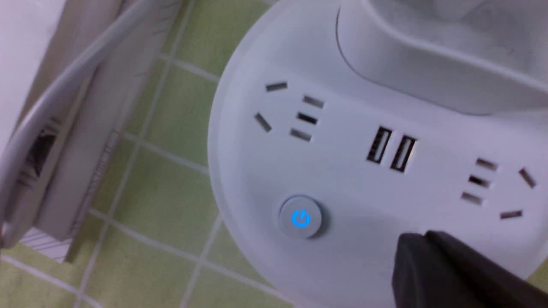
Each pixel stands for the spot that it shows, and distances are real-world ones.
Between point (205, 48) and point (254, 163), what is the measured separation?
63mm

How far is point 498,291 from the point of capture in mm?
87

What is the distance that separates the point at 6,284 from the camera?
0.608 ft

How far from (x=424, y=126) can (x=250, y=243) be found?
7.6 centimetres

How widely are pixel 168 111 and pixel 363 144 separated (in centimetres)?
8.9

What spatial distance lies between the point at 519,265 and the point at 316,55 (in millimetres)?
106

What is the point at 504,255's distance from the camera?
0.456 ft

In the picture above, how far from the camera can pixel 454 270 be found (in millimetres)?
97

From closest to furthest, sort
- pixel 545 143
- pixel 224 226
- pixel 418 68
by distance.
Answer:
pixel 418 68 → pixel 545 143 → pixel 224 226

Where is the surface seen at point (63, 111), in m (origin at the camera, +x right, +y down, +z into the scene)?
(-0.084, -0.019, 0.156)

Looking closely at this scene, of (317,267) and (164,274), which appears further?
(164,274)

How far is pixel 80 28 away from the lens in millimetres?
146

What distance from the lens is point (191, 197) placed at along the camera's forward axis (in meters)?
0.18

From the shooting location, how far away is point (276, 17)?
0.14 m

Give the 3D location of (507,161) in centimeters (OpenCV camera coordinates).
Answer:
(8.2, 0.1, 13.7)

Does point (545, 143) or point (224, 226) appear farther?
point (224, 226)

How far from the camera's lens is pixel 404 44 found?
0.09 m

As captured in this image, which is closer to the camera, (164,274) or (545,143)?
(545,143)

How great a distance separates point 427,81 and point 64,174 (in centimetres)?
15.2

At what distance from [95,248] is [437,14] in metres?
0.17

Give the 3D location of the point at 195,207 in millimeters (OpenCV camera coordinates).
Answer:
(-35, 23, 177)

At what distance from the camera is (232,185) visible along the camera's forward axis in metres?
0.15

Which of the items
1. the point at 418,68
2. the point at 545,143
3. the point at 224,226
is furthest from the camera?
the point at 224,226
